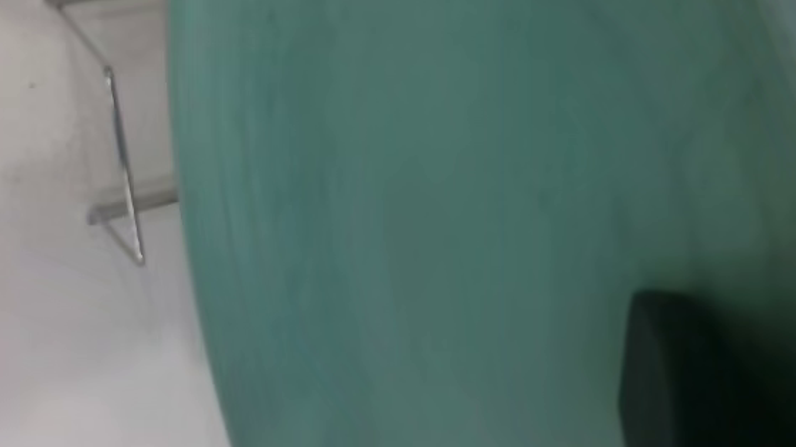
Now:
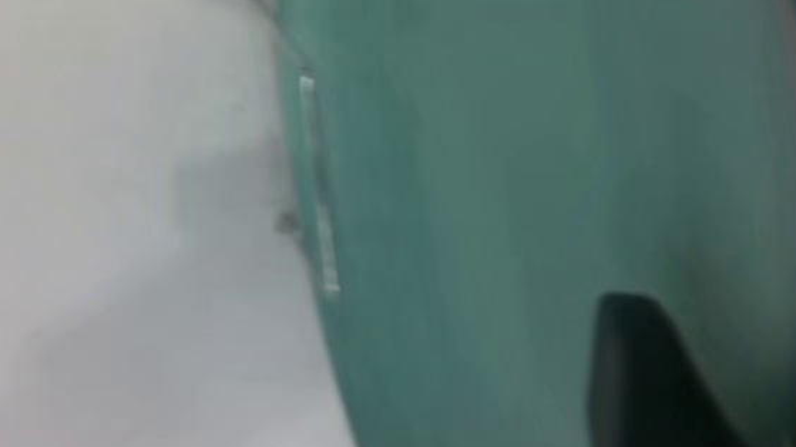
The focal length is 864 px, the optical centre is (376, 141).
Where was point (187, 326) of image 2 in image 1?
out of view
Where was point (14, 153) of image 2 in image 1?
out of view
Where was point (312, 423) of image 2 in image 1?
[93, 387]
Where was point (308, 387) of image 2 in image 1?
[90, 353]
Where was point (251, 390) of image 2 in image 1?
[33, 356]
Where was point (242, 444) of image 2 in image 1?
[23, 409]
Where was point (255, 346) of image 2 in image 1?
[38, 314]
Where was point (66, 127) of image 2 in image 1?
out of view
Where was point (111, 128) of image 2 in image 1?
out of view
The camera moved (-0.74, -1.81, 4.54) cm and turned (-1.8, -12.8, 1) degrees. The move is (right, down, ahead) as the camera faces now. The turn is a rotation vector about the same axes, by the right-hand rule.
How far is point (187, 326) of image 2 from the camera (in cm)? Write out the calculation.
Match in image 1: out of view, so can't triangulate
Depth ≈ 32.0 cm
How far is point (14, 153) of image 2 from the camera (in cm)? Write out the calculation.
Match in image 1: out of view, so can't triangulate
Depth ≈ 29.4 cm
